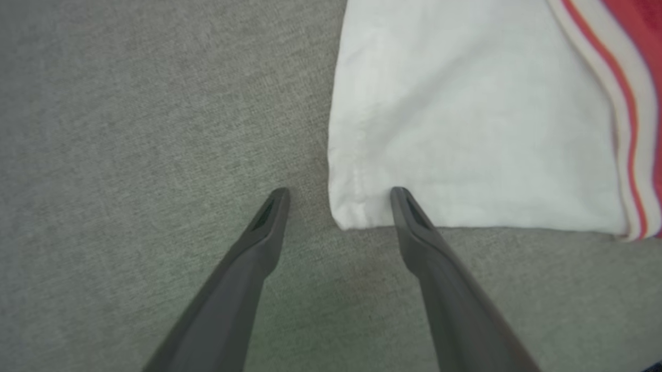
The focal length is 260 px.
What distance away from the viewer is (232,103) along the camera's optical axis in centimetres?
9.9

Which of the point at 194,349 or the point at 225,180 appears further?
the point at 225,180

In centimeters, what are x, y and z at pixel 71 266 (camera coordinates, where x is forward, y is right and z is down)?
(10.2, -10.7, 3.3)

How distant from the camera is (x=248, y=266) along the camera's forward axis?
0.071m

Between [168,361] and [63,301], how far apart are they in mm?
97

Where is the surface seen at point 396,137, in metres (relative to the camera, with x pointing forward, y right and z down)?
(0.098, 0.025, -0.018)

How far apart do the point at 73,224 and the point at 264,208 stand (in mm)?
83

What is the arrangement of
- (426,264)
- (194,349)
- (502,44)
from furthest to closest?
1. (502,44)
2. (426,264)
3. (194,349)

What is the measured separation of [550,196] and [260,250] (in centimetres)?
10.9

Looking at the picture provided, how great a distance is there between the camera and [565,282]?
10.1 centimetres

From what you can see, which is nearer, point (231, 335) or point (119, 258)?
point (231, 335)

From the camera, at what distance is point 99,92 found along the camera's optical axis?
10.1 centimetres

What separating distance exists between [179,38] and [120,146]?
0.049m

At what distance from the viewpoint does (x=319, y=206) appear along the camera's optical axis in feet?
0.327

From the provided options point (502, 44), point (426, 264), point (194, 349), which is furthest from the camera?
point (502, 44)

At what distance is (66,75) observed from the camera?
4.01 inches

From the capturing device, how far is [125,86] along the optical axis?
0.101 m

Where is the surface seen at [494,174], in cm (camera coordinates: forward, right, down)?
(9.8, 6.2, -0.4)

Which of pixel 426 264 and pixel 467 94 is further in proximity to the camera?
pixel 467 94

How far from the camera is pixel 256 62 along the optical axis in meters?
0.099

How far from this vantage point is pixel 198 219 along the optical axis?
0.330 ft

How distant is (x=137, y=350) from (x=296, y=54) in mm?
135
